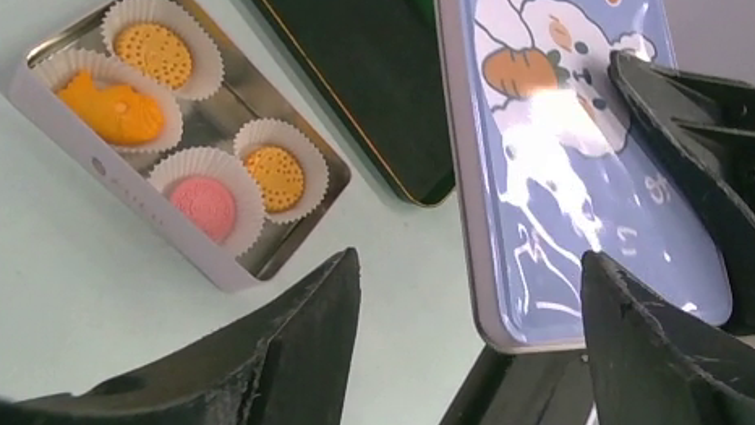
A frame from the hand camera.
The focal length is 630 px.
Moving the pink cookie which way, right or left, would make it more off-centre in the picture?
left
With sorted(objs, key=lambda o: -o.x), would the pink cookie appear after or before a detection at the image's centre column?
after
